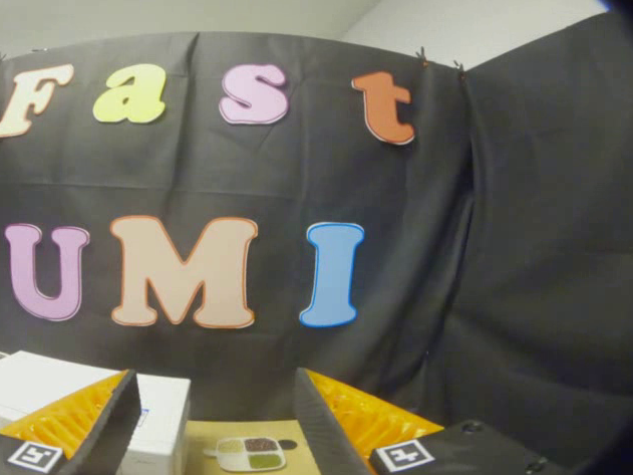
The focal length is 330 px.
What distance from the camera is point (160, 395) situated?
1.523 feet

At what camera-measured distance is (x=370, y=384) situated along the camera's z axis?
2.847 feet

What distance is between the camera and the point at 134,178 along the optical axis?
700 millimetres

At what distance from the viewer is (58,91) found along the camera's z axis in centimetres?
64.7

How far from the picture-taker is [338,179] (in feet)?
2.765

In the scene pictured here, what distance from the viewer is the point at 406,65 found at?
3.171 feet

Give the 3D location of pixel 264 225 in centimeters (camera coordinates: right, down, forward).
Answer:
(-12.7, -3.4, 78.4)

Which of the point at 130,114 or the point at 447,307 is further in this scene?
the point at 447,307

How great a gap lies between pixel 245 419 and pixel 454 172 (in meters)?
1.006

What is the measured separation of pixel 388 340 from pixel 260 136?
730 mm

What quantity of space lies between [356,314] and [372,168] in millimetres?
449

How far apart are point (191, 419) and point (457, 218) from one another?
101.1cm

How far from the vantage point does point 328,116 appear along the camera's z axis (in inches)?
33.57

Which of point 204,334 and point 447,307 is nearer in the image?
point 204,334

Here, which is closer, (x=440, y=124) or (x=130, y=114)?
(x=130, y=114)

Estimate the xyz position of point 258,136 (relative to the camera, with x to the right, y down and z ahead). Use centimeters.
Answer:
(-14.1, -30.3, 80.0)

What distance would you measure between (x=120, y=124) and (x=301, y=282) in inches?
26.89

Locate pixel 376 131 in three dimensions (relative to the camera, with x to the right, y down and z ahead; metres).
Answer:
(0.190, -0.339, 0.879)

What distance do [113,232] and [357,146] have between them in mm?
699

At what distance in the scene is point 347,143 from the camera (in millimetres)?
858

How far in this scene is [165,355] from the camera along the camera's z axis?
695mm
